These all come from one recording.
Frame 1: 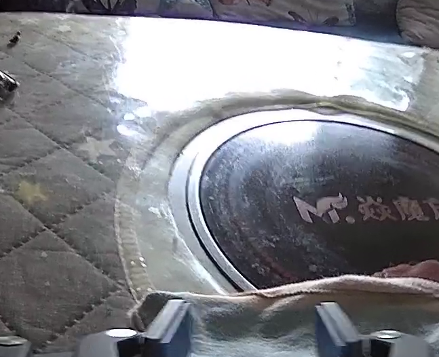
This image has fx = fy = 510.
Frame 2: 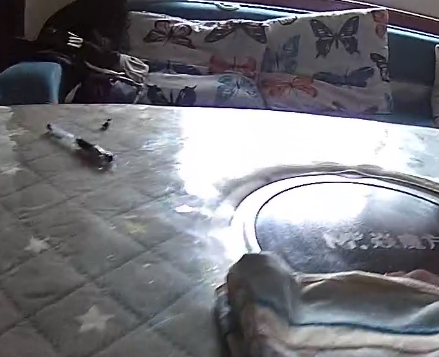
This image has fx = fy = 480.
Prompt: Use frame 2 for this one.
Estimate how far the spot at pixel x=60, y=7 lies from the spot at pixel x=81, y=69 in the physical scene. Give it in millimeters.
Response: ~709 mm

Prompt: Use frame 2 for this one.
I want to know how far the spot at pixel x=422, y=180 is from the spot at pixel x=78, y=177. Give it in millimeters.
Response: ~365 mm

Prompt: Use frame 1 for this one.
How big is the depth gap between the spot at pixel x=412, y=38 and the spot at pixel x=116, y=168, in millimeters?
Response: ~1605 mm

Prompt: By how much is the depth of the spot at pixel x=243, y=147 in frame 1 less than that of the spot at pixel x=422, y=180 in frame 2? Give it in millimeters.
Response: 153 mm

